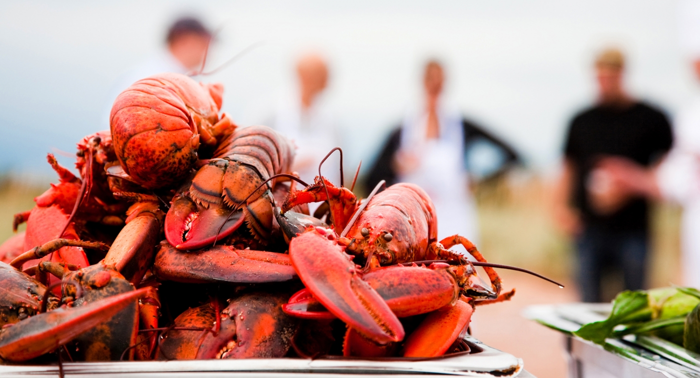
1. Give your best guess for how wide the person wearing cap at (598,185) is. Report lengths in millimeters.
In reality, the person wearing cap at (598,185) is 449 millimeters wide.
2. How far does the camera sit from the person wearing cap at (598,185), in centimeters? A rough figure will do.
The camera sees the person wearing cap at (598,185) at a depth of 375 centimeters.
